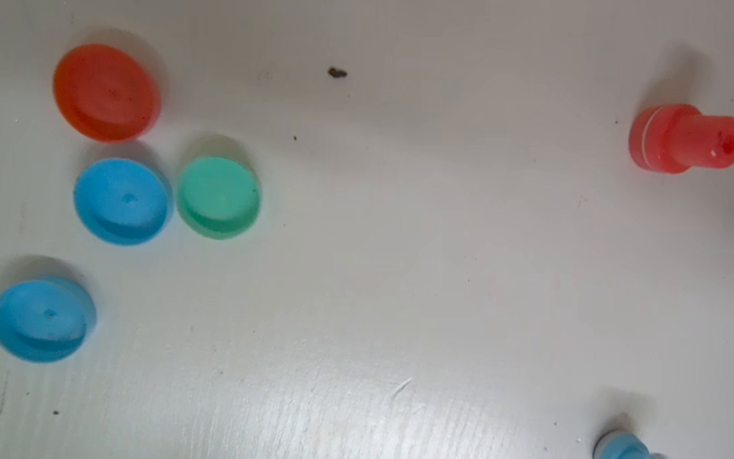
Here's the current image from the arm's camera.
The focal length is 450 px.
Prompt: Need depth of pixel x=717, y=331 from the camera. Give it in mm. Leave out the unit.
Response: 204

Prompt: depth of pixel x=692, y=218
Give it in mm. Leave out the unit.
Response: 192

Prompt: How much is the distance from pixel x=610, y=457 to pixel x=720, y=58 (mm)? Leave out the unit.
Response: 180

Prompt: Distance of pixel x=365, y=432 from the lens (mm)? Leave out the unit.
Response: 190

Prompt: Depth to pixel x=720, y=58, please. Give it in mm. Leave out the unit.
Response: 181

